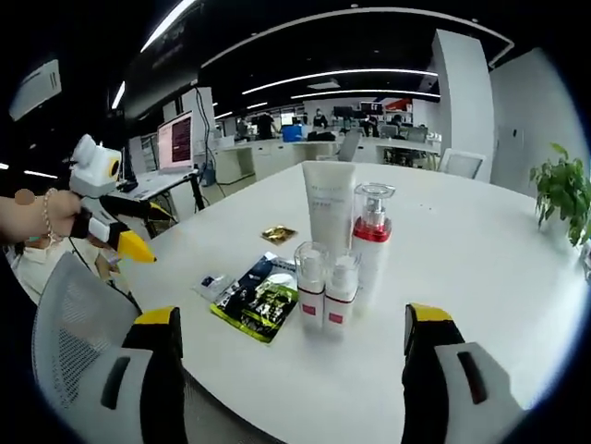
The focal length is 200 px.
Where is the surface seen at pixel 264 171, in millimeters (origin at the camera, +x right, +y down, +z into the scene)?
(-453, -826, 3050)

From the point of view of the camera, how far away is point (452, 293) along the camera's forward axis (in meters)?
0.217

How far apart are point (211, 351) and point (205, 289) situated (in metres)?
0.126

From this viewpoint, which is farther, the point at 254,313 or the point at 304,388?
the point at 254,313

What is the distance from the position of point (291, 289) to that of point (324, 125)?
18.025 feet

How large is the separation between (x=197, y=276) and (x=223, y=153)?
366.4 cm

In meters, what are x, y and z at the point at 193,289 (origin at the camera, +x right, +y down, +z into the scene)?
(-0.179, 0.121, 0.306)

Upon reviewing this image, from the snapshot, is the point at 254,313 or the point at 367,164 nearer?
the point at 254,313

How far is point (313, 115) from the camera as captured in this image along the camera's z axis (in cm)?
515.9

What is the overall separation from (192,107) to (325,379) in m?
4.857

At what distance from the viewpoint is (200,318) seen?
0.249 m

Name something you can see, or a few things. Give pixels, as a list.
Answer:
- white round table (480,277)

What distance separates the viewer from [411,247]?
1.112ft

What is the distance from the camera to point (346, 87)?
14.897ft

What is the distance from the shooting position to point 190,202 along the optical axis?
206.0 centimetres

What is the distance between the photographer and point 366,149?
214.1 centimetres

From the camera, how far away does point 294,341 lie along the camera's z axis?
210 mm

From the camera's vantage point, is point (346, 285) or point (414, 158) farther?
point (414, 158)
